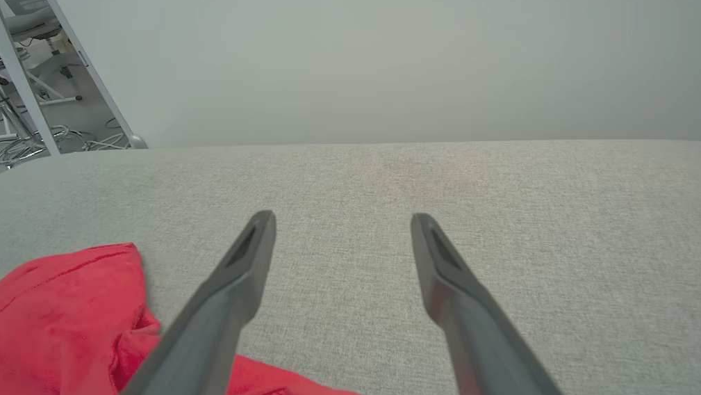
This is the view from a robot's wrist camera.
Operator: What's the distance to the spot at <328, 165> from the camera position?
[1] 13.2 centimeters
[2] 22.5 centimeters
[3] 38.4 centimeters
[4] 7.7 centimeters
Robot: [3]
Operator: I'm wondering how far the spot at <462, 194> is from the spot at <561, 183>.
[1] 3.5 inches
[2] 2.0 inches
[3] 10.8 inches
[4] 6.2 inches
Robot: [1]
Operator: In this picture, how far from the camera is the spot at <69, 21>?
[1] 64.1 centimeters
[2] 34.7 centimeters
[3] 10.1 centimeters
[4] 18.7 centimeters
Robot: [1]
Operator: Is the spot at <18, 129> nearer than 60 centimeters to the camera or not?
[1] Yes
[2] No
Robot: [2]
